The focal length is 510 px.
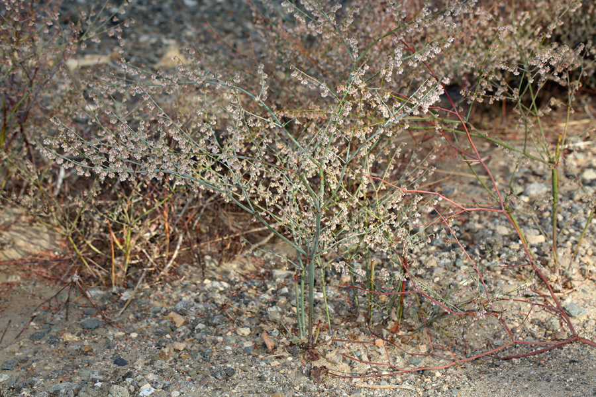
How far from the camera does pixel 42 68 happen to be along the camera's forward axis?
355 cm

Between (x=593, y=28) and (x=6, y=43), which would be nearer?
(x=6, y=43)

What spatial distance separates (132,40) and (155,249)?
4675 mm

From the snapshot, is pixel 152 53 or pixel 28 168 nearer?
pixel 28 168

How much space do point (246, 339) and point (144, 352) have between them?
0.53m

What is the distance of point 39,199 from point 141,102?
1149 millimetres

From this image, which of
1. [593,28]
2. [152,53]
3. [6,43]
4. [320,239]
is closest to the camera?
[320,239]

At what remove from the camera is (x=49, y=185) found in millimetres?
3719

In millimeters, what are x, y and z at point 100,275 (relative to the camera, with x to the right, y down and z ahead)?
(-1273, 498, 3283)

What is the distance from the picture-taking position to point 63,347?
2660 mm

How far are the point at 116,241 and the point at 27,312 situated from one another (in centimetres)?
65

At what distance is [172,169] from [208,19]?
6062 millimetres

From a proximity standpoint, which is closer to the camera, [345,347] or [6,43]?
[345,347]

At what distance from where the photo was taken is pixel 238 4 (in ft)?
26.7

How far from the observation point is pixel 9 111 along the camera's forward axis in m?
3.74

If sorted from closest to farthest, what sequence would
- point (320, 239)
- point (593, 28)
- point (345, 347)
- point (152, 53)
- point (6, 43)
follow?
point (320, 239), point (345, 347), point (6, 43), point (593, 28), point (152, 53)

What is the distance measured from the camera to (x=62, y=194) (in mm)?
3973

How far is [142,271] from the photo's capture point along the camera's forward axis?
3309mm

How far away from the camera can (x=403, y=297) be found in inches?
111

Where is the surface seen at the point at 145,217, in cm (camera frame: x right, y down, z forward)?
(-105, 13, 351)

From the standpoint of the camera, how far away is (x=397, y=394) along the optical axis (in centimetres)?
239

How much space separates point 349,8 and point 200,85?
118cm

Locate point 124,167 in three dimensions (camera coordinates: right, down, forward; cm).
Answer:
(-73, -13, 212)
